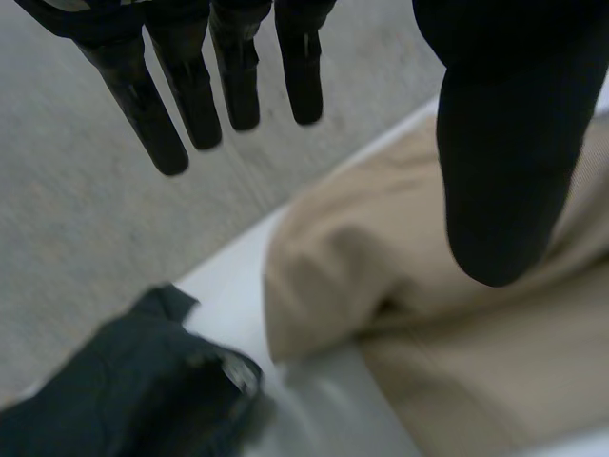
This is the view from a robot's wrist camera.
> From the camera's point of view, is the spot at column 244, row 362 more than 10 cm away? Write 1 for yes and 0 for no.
1
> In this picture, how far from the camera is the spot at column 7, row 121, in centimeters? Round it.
The depth is 50 cm.
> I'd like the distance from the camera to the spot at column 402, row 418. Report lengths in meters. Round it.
Approximately 0.19 m.
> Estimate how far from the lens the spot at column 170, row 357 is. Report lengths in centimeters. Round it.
Roughly 28 cm.
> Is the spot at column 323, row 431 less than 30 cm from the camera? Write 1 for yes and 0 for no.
1
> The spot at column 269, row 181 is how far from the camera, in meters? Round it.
The spot at column 269, row 181 sits about 0.67 m away.
